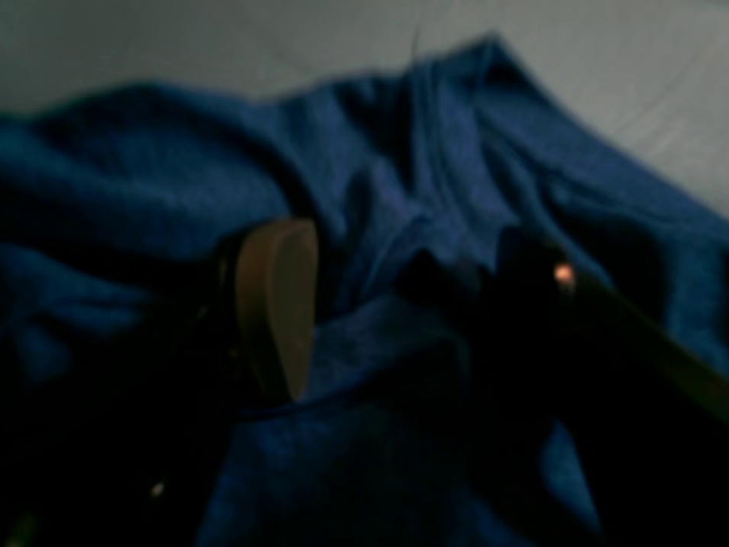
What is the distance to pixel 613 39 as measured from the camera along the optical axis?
14.9 centimetres

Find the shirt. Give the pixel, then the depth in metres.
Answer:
[389,153], 0.123 metres

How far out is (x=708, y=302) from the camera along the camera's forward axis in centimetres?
11.2

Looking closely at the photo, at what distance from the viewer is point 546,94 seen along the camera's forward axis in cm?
14.1

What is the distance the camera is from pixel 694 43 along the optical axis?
0.15 meters

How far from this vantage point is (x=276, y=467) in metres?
0.09

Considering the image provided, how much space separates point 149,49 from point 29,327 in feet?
0.30

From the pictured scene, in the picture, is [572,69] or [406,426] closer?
[406,426]

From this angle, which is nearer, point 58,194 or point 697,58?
point 58,194

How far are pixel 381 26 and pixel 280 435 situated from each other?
13.6cm

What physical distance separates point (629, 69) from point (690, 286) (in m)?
0.09

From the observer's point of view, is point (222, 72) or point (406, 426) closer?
point (406, 426)

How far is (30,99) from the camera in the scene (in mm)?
131

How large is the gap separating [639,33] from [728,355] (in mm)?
124

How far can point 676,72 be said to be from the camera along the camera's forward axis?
0.15 metres

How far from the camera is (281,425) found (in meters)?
0.10

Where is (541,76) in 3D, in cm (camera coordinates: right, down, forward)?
(6.4, -7.1, 14.4)

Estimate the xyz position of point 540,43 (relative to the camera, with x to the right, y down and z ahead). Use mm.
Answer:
(65, -85, 147)
